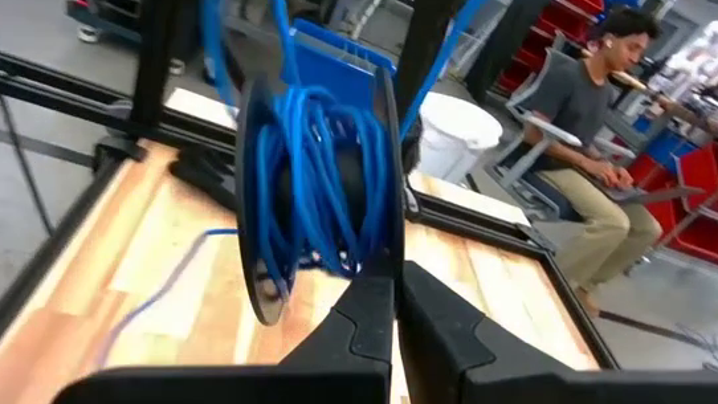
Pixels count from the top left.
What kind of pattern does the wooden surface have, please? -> It has a pattern of wooden strips in lighter and darker tan shades.
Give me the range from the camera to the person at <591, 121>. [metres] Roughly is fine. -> 2.1 m.
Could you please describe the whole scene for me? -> A dark gripper is in front of a spool wound with blue cord, above a wooden surface bordered by black framing. In the background, a person sits in a chair with a laptop, near red bins. A white bin and a blue object are also visible behind the spool.
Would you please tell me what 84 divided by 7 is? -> 84 divided by 7 is 12.
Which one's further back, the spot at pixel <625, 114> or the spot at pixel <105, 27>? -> It's the spot at pixel <625, 114>.
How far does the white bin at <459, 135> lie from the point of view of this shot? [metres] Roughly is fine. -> That's 1.8 m.
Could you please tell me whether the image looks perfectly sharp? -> No, the image looks somewhat soft and blurry in places.
